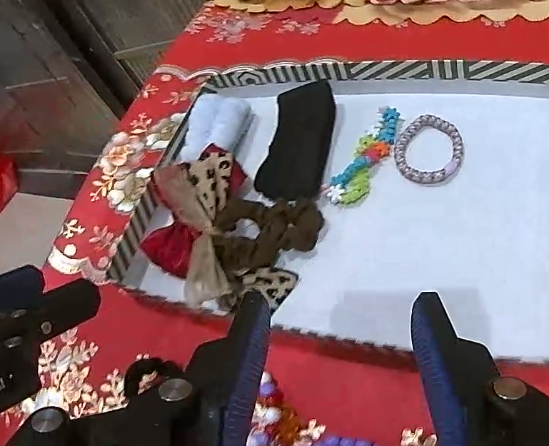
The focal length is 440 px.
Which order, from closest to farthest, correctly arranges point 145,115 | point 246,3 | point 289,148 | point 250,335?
point 250,335 < point 289,148 < point 145,115 < point 246,3

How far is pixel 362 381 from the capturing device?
0.254 meters

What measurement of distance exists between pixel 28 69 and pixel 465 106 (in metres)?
1.504

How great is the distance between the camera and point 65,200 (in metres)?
1.961

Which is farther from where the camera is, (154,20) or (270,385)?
(154,20)

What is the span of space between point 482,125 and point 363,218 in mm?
122

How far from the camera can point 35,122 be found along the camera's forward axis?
5.539ft

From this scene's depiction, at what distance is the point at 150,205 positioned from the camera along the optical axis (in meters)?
0.370

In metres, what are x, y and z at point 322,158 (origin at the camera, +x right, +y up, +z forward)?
(0.036, 0.050, 0.333)

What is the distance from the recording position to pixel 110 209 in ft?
1.418

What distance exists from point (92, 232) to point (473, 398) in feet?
1.360

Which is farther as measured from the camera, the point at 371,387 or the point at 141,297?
the point at 141,297

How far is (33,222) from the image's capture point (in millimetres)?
1989

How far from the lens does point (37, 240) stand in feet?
6.229

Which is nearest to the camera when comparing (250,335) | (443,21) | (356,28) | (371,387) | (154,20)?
(250,335)

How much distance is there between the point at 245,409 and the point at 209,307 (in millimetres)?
191

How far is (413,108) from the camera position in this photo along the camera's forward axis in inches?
13.59

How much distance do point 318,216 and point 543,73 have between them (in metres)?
0.209

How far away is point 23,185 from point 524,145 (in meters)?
2.519

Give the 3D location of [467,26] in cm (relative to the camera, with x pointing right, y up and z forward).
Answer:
(19.1, 19.9, 38.1)

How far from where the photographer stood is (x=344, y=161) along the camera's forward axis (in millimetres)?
345

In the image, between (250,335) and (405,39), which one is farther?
(405,39)

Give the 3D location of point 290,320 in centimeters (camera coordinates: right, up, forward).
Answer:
(1.0, -6.6, 29.4)
